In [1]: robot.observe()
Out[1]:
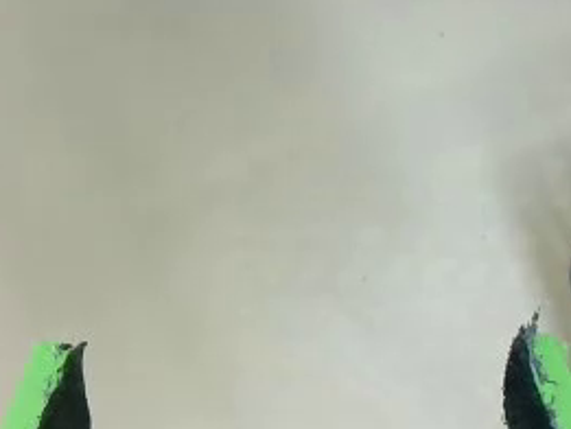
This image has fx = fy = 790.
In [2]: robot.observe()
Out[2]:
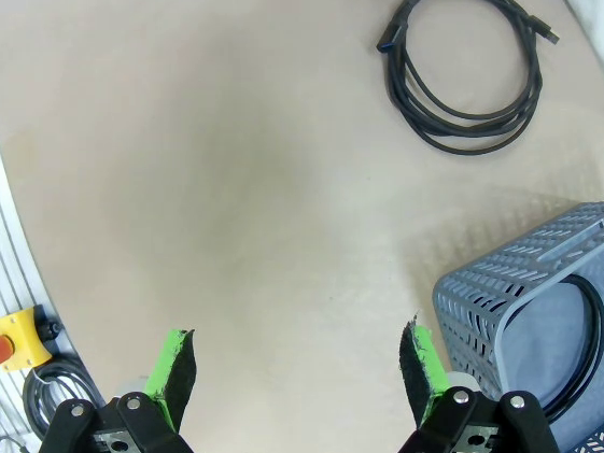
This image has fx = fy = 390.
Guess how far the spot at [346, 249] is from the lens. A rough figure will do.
31 centimeters
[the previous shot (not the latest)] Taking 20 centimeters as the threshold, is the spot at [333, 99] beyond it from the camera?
Yes
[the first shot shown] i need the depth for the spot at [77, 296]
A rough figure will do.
31 centimeters
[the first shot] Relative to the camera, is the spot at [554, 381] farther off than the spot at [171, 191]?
No
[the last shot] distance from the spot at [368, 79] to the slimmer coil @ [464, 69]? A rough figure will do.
9 centimeters
